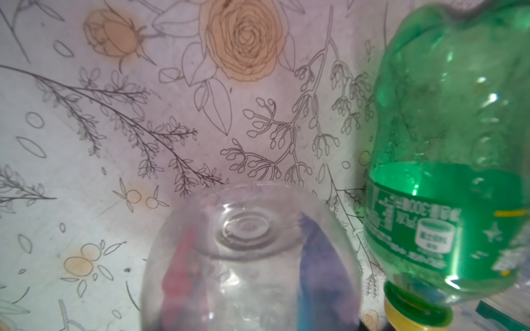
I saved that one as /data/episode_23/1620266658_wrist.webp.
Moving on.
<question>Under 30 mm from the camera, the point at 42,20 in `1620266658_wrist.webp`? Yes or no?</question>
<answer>No</answer>
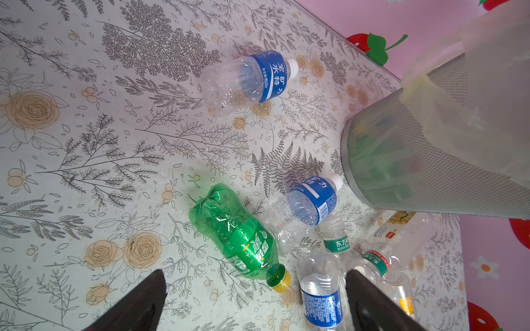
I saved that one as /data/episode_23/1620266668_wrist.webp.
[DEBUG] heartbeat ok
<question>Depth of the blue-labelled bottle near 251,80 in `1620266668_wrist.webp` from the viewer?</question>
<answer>The depth of the blue-labelled bottle near 251,80 in `1620266668_wrist.webp` is 250 mm.</answer>
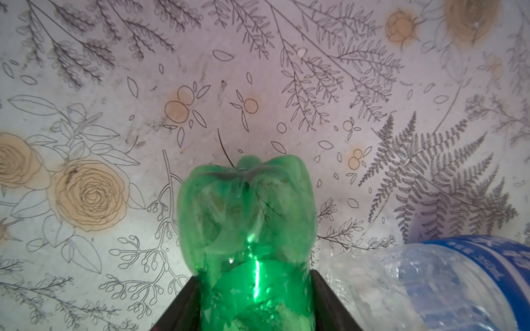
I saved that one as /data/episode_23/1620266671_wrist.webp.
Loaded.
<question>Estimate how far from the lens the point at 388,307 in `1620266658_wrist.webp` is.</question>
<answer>Along the camera's viewing axis, the point at 388,307 in `1620266658_wrist.webp` is 121 mm out.</answer>
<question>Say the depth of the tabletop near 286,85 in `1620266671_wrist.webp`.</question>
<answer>In camera coordinates, the tabletop near 286,85 in `1620266671_wrist.webp` has a depth of 112 mm.</answer>
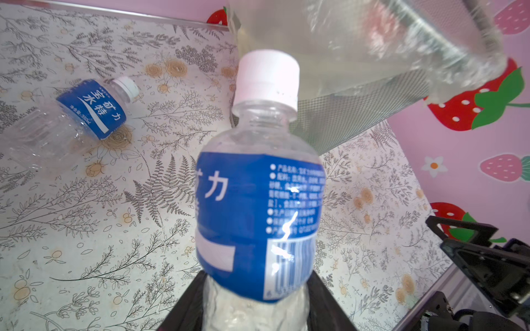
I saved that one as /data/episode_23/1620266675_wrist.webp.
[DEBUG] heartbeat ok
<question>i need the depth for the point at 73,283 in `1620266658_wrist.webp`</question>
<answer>The z-distance from the camera to the point at 73,283 in `1620266658_wrist.webp` is 99 mm.</answer>
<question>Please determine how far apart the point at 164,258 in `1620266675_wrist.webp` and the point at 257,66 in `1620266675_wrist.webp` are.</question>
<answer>The real-world distance between the point at 164,258 in `1620266675_wrist.webp` and the point at 257,66 in `1620266675_wrist.webp` is approximately 279 mm.</answer>
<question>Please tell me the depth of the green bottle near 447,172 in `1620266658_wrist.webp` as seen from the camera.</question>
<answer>From where the picture was taken, the green bottle near 447,172 in `1620266658_wrist.webp` is about 75 mm away.</answer>
